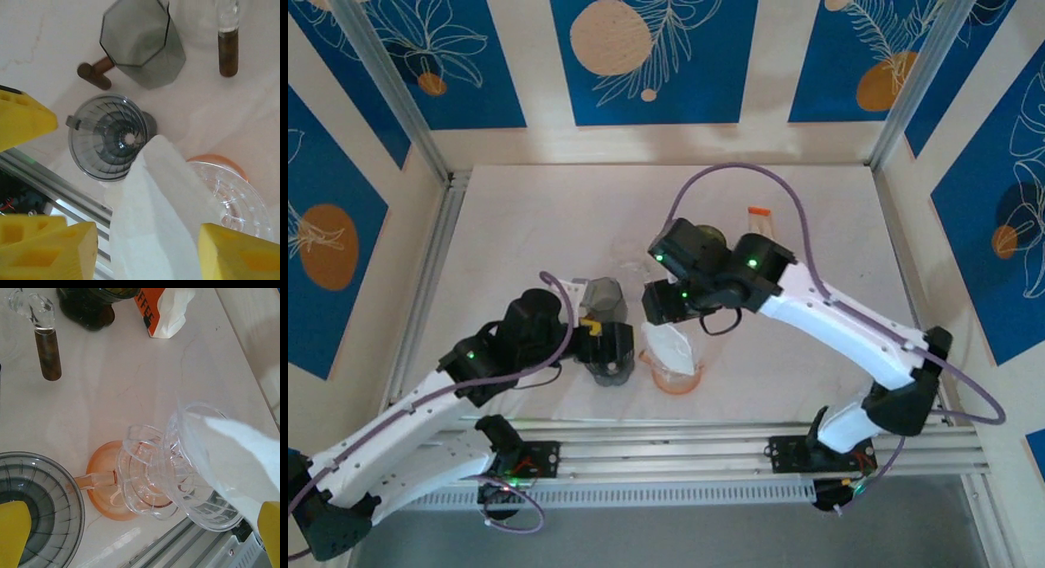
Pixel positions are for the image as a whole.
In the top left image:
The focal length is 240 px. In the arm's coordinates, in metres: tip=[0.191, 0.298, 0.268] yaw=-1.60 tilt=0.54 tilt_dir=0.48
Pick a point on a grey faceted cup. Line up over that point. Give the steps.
Grey faceted cup: pixel (142, 43)
Spot straight below the gripper: (198, 172)
Error right in the image ≈ -0.083 m
Error up in the image ≈ 0.191 m
Image right, in the arm's axes = (cos(yaw), sin(yaw)) = (cos(-1.60), sin(-1.60)) = (-0.029, -1.000)
Image up, in the arm's axes = (-sin(yaw), cos(yaw)) = (1.000, -0.029)
Move = error right * image right + error up * image up = -0.083 * (-0.029, -1.000) + 0.191 * (1.000, -0.029) = (0.193, 0.077) m
Goal = tip + move = (0.191, 0.298) + (0.193, 0.077) = (0.384, 0.375) m
Length of the move = sqrt(0.193^2 + 0.077^2) = 0.208 m
Already lined up (within 0.02 m)? 0.208 >= 0.02, so no
